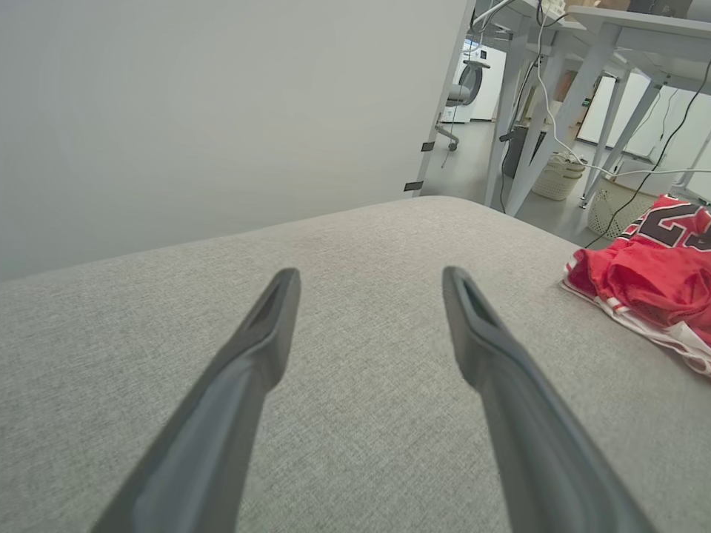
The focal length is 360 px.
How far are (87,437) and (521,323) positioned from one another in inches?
11.28

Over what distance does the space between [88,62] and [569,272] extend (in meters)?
0.547

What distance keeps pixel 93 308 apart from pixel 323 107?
471 mm

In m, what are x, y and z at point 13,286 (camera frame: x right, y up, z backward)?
(-0.223, -0.013, -0.229)

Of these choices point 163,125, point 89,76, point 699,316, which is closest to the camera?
point 699,316

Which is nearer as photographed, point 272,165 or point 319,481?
point 319,481

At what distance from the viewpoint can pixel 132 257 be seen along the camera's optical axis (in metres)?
0.285

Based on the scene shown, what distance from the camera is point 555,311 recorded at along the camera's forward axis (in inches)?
12.73

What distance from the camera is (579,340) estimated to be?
0.292 metres

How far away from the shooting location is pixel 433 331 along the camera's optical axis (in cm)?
25.9

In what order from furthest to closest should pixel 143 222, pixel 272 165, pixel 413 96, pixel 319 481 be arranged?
pixel 413 96
pixel 272 165
pixel 143 222
pixel 319 481

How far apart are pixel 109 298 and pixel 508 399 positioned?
246mm

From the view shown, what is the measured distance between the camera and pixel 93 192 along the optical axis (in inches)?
16.74

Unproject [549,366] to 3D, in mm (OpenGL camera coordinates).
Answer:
(137, -70, -254)

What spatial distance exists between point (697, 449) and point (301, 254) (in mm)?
315

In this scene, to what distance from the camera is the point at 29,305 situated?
0.212 m

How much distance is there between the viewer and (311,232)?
14.90 inches

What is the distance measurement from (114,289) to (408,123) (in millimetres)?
643

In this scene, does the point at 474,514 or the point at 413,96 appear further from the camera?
the point at 413,96

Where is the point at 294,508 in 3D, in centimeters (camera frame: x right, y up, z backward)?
(-2.4, -9.5, -14.3)

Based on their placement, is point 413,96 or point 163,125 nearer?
point 163,125

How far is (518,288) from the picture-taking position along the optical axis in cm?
34.6

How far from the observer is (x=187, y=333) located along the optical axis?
0.694 feet
